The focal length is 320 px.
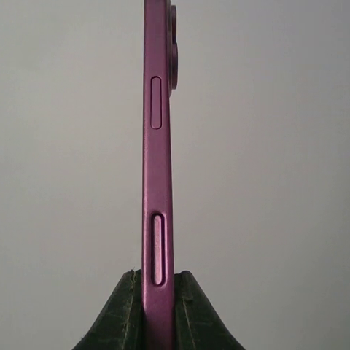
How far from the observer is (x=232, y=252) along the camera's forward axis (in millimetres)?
482

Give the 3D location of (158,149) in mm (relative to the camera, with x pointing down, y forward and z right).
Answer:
(-7, 85, -5)

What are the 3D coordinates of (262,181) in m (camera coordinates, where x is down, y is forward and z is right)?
(0.009, 0.464, 0.125)

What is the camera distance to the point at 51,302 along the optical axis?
542 mm

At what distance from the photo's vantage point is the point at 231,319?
494 millimetres

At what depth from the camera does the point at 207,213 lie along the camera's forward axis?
1.579ft

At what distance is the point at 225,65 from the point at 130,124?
16.5cm

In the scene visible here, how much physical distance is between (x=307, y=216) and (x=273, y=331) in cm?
18.2

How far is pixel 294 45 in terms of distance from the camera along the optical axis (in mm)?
438

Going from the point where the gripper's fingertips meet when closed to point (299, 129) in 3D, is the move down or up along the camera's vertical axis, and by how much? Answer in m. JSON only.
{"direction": "up", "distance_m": 0.097}

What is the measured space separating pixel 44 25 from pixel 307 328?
619 mm

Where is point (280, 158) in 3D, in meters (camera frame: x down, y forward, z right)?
(-0.023, 0.457, 0.147)

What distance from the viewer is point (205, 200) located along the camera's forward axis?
0.479 metres

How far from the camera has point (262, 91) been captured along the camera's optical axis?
450 millimetres

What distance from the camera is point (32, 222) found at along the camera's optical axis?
1.744 feet

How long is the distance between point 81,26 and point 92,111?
134 mm

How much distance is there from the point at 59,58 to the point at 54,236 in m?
0.296

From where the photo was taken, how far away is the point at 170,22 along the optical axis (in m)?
0.099

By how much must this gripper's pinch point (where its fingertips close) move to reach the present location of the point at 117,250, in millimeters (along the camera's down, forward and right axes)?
(89, 417, -89)

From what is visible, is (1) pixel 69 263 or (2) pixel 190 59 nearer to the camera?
(2) pixel 190 59

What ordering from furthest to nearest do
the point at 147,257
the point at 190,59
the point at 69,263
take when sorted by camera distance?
the point at 69,263 → the point at 190,59 → the point at 147,257

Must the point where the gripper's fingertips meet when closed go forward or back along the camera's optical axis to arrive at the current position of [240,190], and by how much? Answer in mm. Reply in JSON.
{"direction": "forward", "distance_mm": 375}

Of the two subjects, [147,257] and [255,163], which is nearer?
[147,257]

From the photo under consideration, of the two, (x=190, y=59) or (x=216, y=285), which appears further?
(x=216, y=285)

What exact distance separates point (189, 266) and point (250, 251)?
95 millimetres

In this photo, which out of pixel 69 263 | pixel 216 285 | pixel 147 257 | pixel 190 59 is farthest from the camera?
pixel 69 263

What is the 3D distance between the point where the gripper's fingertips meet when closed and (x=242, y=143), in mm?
389
